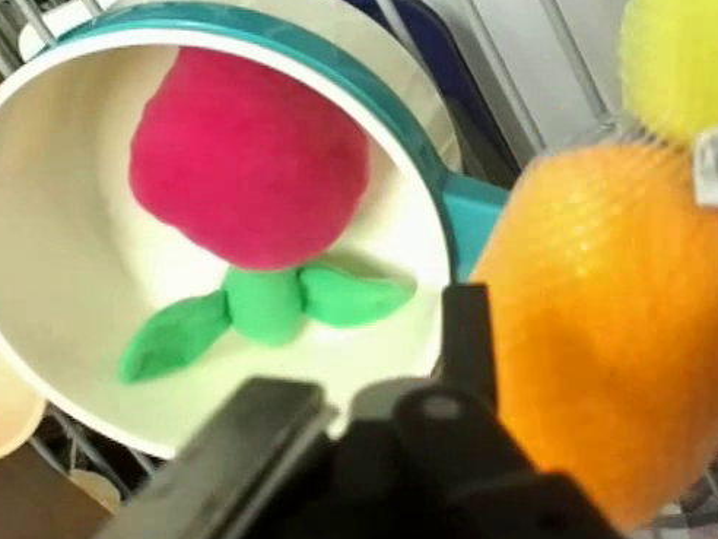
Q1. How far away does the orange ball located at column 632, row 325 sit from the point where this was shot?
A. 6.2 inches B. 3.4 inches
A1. A

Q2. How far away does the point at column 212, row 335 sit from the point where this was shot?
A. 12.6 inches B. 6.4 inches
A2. A

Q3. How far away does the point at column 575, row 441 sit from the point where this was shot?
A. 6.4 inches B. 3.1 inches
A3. A

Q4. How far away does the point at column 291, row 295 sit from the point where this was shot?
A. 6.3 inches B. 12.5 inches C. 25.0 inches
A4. B

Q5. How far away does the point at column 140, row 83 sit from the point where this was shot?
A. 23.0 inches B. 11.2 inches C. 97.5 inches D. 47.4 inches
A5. B

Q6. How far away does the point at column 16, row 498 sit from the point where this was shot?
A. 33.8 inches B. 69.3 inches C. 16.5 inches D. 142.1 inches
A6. C

